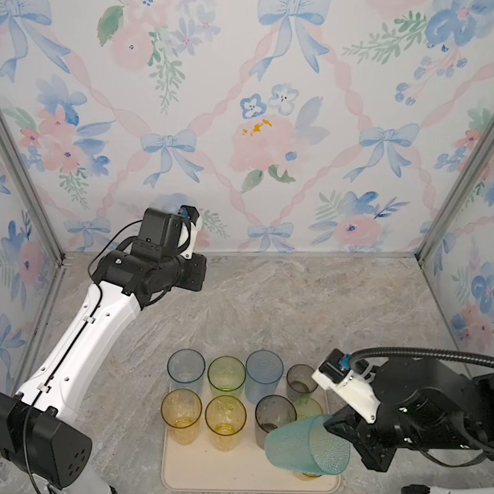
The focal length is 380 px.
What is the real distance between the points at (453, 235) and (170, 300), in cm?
86.3
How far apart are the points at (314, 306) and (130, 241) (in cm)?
69.0
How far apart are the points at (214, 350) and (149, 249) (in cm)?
50.1
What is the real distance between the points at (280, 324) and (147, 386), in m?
0.400
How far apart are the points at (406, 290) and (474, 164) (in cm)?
38.1
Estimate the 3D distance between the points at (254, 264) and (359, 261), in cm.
34.5
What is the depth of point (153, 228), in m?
0.574
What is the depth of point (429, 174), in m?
1.071
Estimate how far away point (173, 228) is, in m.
0.595
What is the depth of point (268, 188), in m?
1.104
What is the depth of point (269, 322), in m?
1.084
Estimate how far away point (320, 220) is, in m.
1.195
